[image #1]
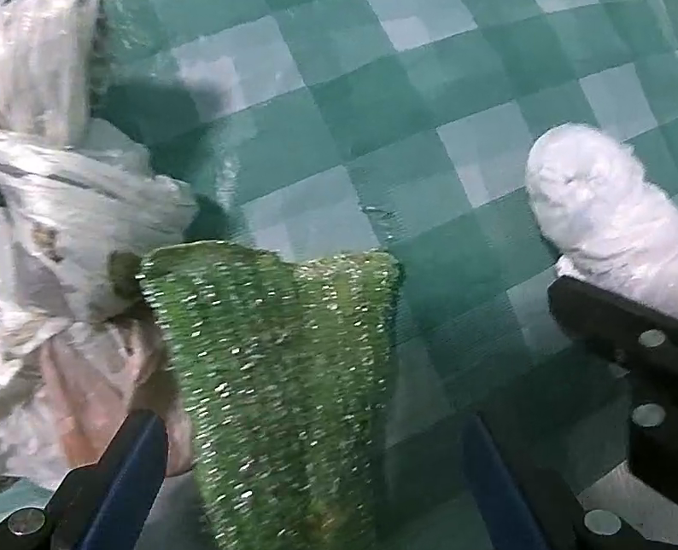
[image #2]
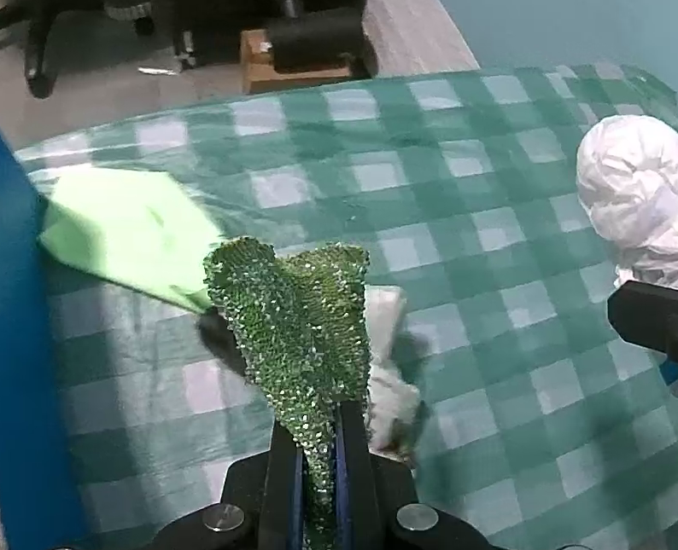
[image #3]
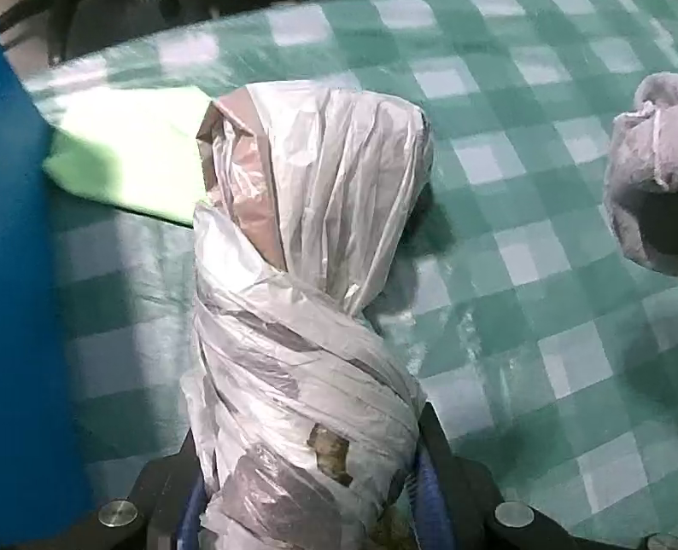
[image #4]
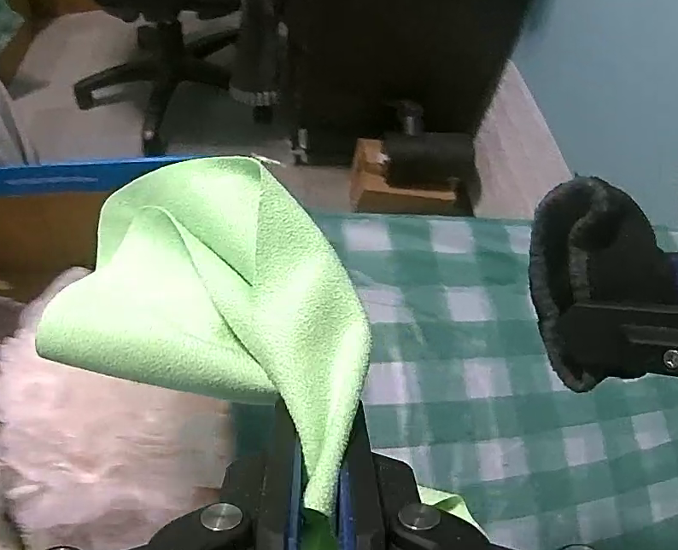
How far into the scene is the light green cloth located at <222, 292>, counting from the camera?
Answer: 12.7 centimetres
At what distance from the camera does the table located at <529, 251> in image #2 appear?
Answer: 35.9 centimetres
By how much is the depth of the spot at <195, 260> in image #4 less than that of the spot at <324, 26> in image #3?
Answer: 17.4 centimetres
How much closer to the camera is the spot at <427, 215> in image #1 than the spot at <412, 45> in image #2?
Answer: 83.7 centimetres
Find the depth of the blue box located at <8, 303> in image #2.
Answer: 22.9 centimetres
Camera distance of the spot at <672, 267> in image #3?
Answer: 13.5 centimetres
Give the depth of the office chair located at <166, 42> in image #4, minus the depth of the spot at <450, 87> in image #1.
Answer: 113.4 centimetres
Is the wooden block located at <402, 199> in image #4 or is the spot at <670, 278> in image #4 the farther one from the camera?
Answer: the wooden block located at <402, 199> in image #4
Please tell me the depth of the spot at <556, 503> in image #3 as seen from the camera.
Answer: 21.3 centimetres
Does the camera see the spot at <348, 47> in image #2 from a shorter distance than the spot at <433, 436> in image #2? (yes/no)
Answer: no
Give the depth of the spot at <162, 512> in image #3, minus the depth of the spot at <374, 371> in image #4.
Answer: -27.3 centimetres
